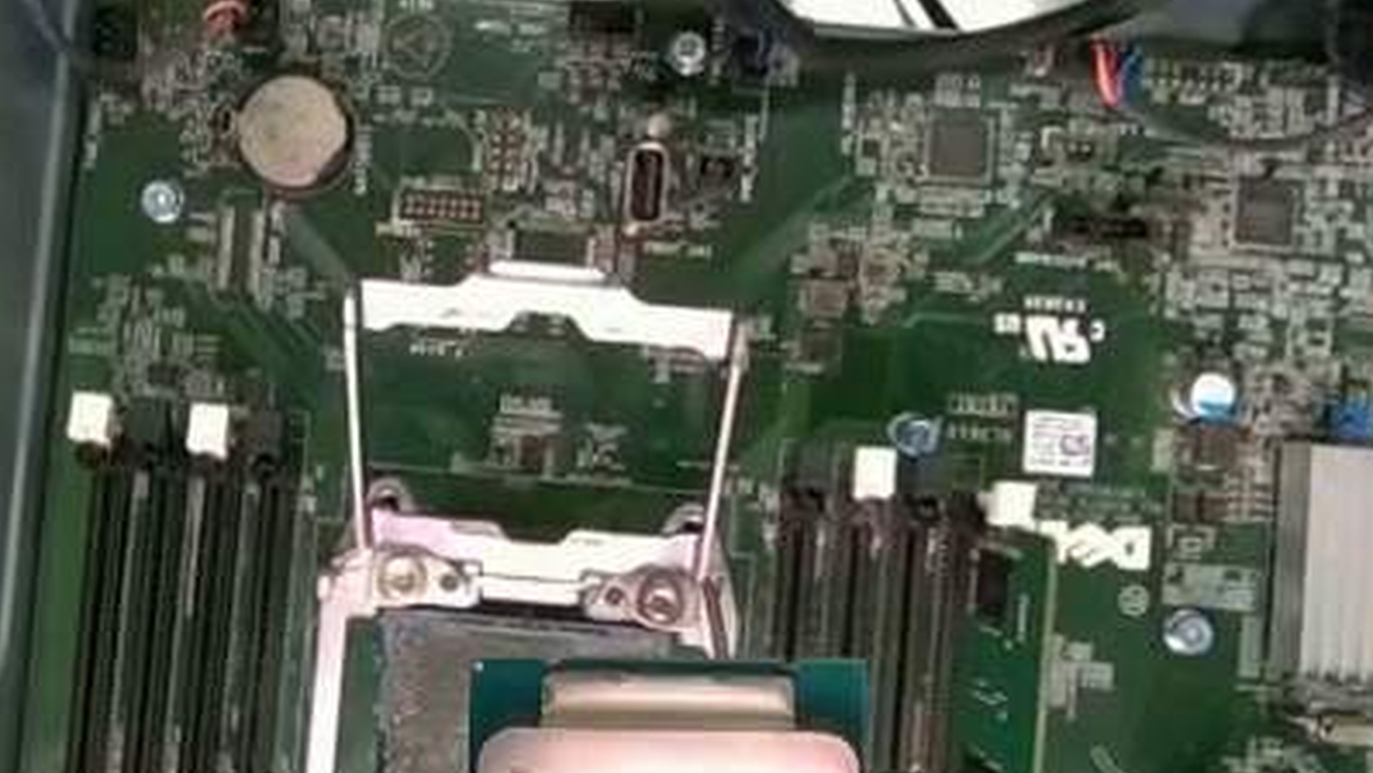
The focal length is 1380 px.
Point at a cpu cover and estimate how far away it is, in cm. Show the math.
Position in the image: (539, 291)
Opposite edges: (362, 296), (730, 329)
Apparent span = sqrt((730 - 362)^2 + (329 - 296)^2) = 369 px
True span ≈ 6.8 cm
Distance = focal length * true span / apparent span = 1380 * 6.8 / 369 = 25.4 cm
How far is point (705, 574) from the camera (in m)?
0.246
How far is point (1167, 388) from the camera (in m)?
0.252
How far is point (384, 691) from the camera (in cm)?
24.5
